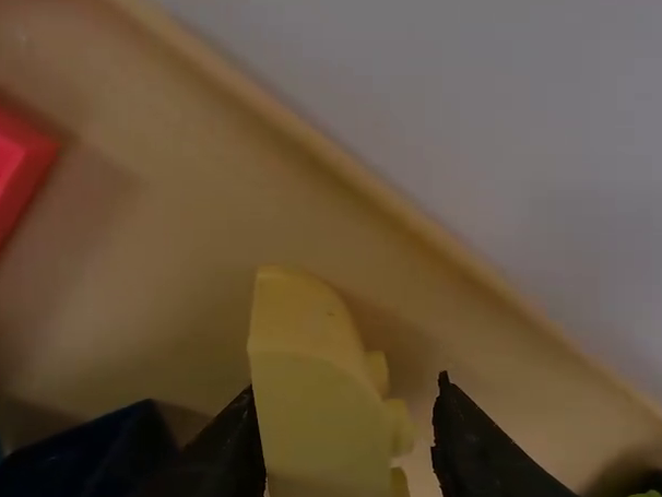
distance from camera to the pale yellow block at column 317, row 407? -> About 6.9cm.
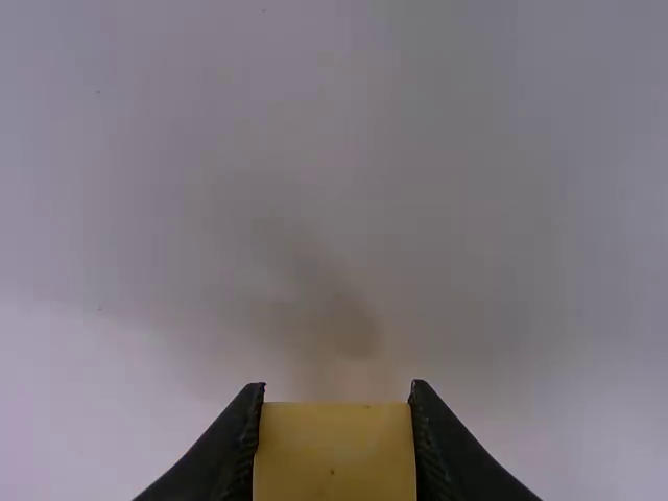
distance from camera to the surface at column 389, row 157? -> About 7.7cm.
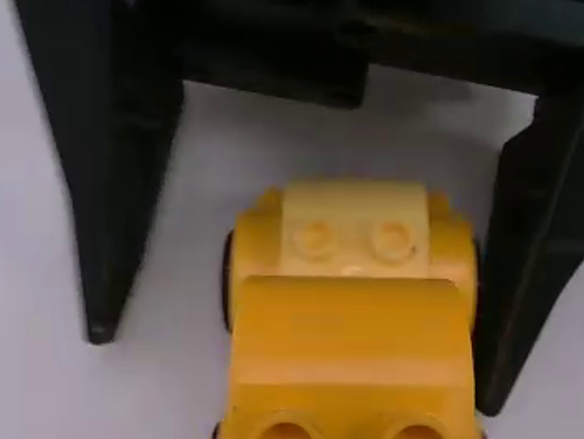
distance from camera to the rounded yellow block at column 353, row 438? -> About 7.9cm.
